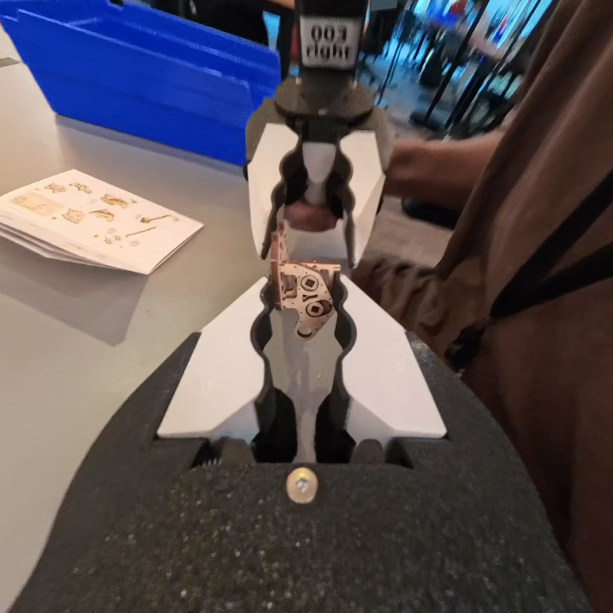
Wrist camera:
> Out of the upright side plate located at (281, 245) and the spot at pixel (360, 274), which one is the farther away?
The spot at pixel (360, 274)
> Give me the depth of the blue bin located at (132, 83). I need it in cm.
31.3 cm
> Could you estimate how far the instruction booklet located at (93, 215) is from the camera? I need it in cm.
26.3 cm
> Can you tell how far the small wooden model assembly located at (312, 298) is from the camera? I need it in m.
0.134 m
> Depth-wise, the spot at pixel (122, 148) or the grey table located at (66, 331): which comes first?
The grey table located at (66, 331)
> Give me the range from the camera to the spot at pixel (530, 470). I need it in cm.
17.3 cm
